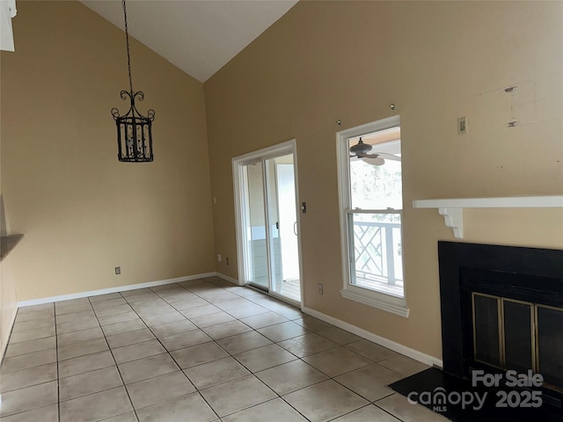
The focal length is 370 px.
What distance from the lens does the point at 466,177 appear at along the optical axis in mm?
2422

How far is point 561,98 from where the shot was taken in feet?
6.40

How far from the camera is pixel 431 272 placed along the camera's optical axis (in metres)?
2.73

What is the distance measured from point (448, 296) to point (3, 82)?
18.9 feet

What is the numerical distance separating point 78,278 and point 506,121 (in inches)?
216

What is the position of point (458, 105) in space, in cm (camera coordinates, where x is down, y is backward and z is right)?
(-68, -244, 115)

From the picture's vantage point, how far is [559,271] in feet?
6.55

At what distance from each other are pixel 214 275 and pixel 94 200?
222cm

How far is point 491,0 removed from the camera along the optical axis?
2.20 metres

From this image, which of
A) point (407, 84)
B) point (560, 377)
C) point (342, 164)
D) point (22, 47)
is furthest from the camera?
point (22, 47)

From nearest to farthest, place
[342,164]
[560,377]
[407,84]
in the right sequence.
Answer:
[560,377] < [407,84] < [342,164]

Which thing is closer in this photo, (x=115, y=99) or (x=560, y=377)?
(x=560, y=377)

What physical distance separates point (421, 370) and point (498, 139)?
1.68 metres

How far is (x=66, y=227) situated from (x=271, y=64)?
3609mm

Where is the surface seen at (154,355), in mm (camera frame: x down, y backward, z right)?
(1250, -3230, -1098)

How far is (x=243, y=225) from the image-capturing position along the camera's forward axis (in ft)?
18.2

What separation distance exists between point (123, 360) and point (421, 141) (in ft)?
9.75

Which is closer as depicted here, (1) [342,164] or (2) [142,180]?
(1) [342,164]

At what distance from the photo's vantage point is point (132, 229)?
5.70m

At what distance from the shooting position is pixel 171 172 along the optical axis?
598cm

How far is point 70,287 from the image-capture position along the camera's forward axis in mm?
5301

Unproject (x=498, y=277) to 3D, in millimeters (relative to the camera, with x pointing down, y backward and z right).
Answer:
(413, -2322, 1347)
